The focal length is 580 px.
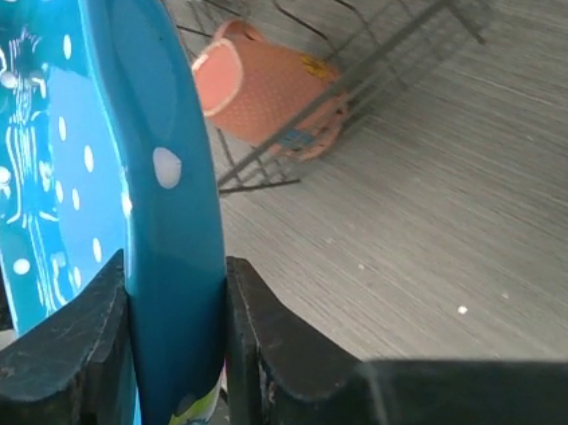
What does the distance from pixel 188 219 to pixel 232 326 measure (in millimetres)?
23

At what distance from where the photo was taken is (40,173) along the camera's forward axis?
23.2cm

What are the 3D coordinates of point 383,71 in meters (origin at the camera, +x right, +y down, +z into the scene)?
(0.074, -0.110, 0.464)

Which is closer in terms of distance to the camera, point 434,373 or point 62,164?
point 434,373

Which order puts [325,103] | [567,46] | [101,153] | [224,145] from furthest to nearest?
[224,145] → [325,103] → [567,46] → [101,153]

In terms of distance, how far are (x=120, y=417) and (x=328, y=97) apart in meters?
0.365

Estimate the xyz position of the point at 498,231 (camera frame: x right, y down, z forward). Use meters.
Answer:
(0.137, 0.012, 0.405)

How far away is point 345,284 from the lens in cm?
47.1

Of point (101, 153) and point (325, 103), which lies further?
point (325, 103)

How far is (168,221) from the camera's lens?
110 millimetres

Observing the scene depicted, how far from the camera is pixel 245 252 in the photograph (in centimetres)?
53.6

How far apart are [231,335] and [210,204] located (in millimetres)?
27

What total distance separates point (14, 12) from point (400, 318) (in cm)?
33.5

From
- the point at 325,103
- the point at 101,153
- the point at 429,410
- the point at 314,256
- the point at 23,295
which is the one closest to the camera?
the point at 429,410

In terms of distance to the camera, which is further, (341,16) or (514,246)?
(341,16)

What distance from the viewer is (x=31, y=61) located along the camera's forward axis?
0.217m

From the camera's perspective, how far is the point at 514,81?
1.333ft

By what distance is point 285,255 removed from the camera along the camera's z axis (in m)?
0.508

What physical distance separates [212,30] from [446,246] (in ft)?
1.052

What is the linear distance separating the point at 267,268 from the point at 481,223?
0.609 feet

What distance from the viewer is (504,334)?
1.307 feet

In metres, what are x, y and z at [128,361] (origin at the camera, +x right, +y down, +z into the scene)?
(-0.030, 0.029, 0.110)

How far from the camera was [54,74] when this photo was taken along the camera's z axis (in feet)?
0.675
